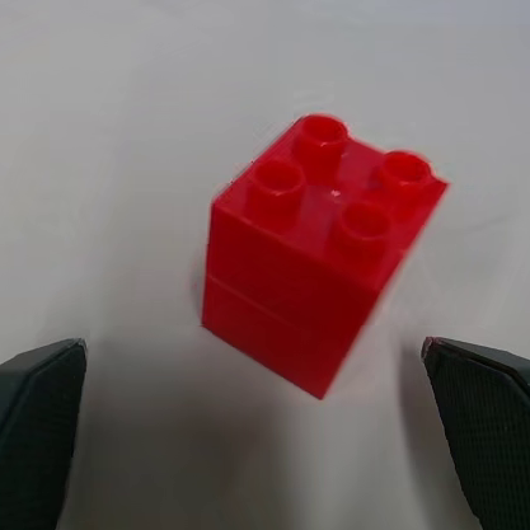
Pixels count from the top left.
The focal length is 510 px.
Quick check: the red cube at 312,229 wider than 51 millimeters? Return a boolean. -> False
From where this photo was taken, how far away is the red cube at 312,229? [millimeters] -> About 79 millimeters
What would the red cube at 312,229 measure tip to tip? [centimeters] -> About 4.6 centimeters
